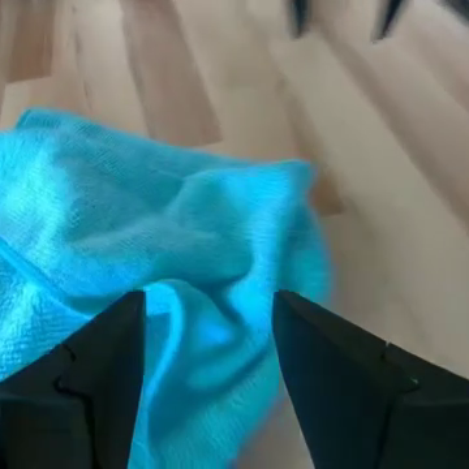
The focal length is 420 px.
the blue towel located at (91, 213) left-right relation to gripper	Left
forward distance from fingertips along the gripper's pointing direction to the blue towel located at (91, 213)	7.1 centimetres
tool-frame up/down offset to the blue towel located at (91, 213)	0.6 centimetres up
